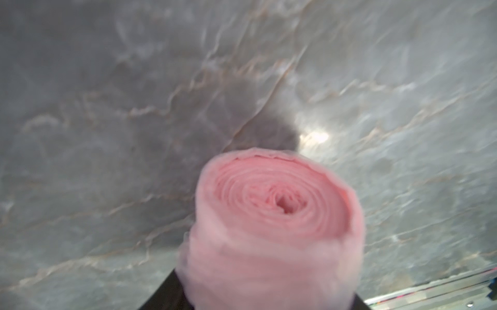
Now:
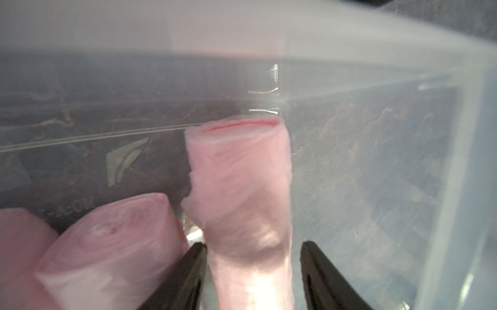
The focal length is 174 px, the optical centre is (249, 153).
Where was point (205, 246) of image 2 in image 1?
moved
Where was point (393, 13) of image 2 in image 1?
out of view
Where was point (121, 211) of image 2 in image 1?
moved
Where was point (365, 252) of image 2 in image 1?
out of view
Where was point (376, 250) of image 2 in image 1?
out of view
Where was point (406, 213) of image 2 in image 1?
out of view
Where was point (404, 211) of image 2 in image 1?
out of view
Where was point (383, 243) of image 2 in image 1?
out of view
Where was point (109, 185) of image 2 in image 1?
out of view
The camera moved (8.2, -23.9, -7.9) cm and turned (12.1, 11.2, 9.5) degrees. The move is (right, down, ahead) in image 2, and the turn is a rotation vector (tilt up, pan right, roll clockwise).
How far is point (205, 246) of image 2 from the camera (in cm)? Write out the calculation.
Match in image 1: it moved, so can't triangulate
Estimated depth ≈ 9.3 cm
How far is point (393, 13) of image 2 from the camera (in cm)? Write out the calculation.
Match in image 1: out of view, so can't triangulate
Estimated depth ≈ 14.6 cm
